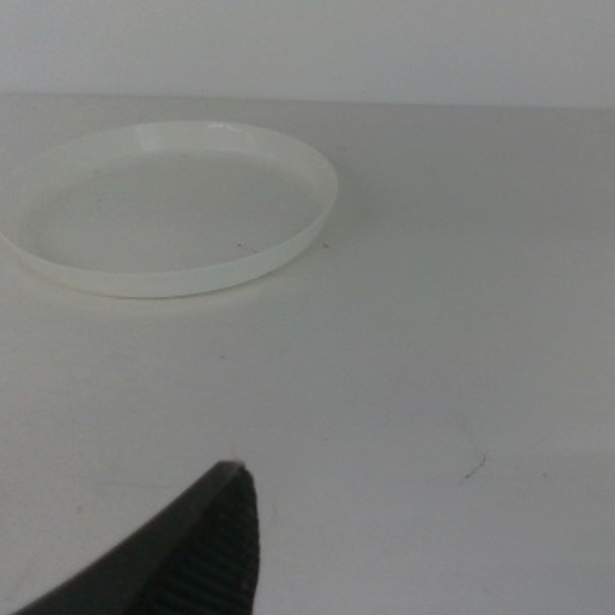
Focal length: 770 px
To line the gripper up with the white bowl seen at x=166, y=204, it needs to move 15.7 centimeters left.
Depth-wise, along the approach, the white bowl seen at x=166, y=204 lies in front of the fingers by 36.0 centimeters.
